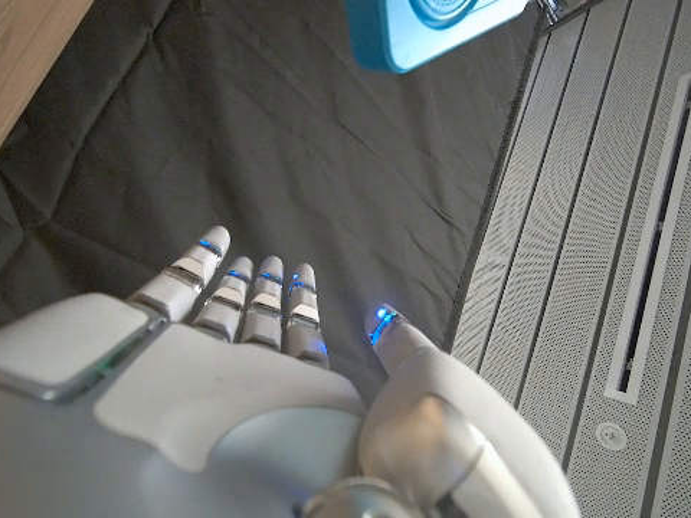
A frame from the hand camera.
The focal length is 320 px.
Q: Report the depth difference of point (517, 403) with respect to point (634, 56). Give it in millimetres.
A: -254 millimetres
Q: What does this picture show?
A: A pale robotic hand with glowing fingertips reaches out over dark fabric, with a bright plastic object at the top and a perforated grey panel on the right.
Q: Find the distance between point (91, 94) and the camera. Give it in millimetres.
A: 396 millimetres
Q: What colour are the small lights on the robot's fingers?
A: Bright blue
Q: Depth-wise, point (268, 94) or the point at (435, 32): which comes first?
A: The point at (435, 32)
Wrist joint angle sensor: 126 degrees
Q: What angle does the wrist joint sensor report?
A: 126 degrees
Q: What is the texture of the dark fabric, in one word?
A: Wrinkled
